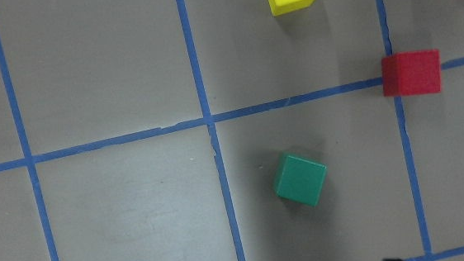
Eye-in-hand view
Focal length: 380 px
A string stretched from the red block seen at (409, 73) to the green block seen at (300, 177) would measure 172 millimetres.
The green block seen at (300, 177) has a depth from the camera of 440 millimetres.
The green block seen at (300, 177) measures 53 millimetres across.
From the lens, the red block seen at (409, 73) is about 433 millimetres away.
